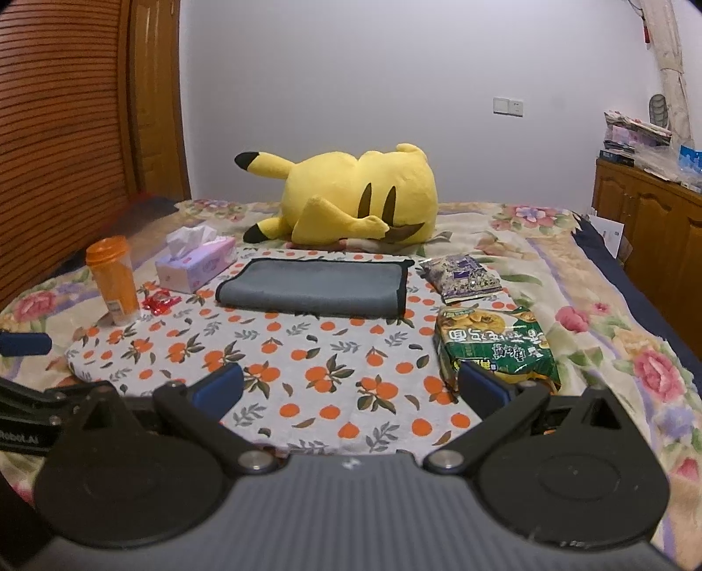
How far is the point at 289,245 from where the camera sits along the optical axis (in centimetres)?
78.2

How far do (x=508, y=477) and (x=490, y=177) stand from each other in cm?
185.4

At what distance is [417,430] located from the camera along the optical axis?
289mm

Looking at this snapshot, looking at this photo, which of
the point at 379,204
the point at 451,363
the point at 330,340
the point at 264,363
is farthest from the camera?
the point at 379,204

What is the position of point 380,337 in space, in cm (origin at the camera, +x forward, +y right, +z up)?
(43.0, 3.7, -6.5)

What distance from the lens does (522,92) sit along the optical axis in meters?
1.350

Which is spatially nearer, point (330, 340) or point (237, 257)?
point (330, 340)

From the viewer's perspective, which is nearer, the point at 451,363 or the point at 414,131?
the point at 451,363

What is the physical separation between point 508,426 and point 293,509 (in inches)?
2.03

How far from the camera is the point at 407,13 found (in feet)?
4.146

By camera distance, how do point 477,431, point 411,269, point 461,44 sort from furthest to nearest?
point 461,44, point 411,269, point 477,431

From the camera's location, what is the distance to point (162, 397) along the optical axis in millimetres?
76

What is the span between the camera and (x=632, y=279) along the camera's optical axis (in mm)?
1149

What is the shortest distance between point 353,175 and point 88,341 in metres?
0.658

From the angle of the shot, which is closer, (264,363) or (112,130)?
(264,363)

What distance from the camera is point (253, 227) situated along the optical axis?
0.834 metres

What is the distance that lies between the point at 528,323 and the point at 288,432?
317 mm

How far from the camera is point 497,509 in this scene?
1.57 inches

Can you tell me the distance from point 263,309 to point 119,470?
462 mm

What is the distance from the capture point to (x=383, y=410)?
0.315 metres

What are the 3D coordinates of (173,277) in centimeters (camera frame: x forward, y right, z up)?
(53.8, -33.3, 2.0)

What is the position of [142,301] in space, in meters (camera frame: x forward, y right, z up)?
(0.511, -0.389, -0.023)

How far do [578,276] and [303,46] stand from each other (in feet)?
5.775
